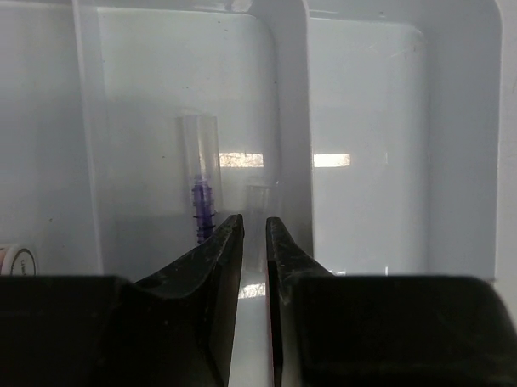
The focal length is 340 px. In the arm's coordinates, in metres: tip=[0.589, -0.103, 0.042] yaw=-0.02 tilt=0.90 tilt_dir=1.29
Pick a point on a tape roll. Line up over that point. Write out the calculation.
Tape roll: pixel (18, 260)
Going straight down, the gripper lands at: (248, 221)
Error right in the picture ≈ -0.090 m
Error up in the picture ≈ -0.010 m
Picture right, in the arm's axes = (cos(yaw), sin(yaw)) = (cos(-0.02), sin(-0.02)) = (1.000, -0.020)
Picture up, in the arm's axes = (-sin(yaw), cos(yaw)) = (0.020, 1.000)
Move = error right × picture right + error up × picture up = -0.090 × (1.000, -0.020) + (-0.010) × (0.020, 1.000) = (-0.090, -0.008) m
Goal = tip + move = (0.589, -0.103) + (-0.090, -0.008) = (0.499, -0.111) m
Length of the move = √((-0.090)² + (-0.008)²) = 0.090 m
Lined up to begin with (within 0.02 m)? 0.090 ≥ 0.02, so no
